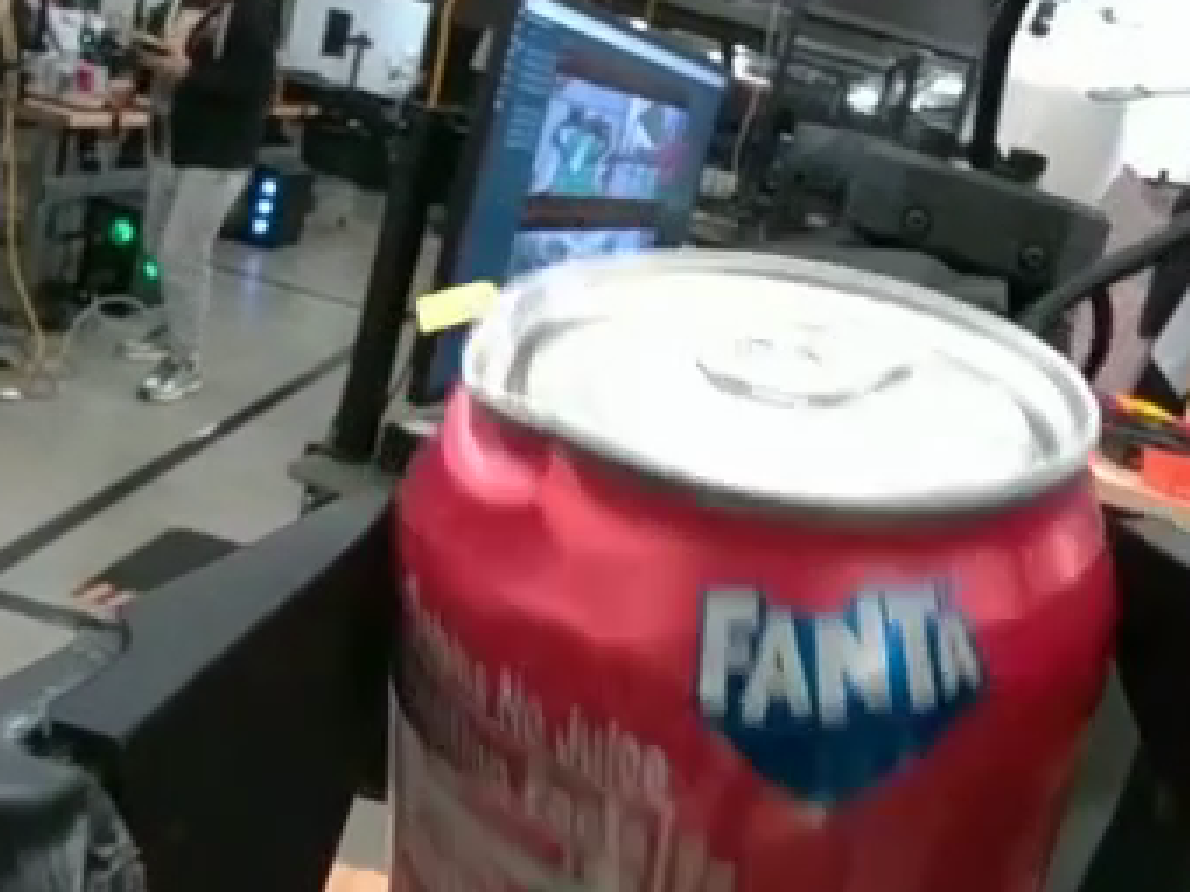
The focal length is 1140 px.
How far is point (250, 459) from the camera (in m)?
3.71
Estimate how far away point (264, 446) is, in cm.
387.5
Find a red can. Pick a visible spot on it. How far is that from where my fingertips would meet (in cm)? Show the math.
Where the fingertips would meet: at (755, 563), depth: about 11.0 cm
Red can: at (761, 582), depth: about 7.9 cm
Ahead = object depth - fingertip depth = 7.9 - 11.0 = -3.1 cm
Right of the fingertips: about -0.2 cm
Down from the fingertips: about -0.4 cm
Distance = sqrt(ahead^2 + right^2 + down^2) = sqrt((-3.1)^2 + (-0.2)^2 + (-0.4)^2) = 3.1 cm
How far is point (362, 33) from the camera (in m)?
5.21
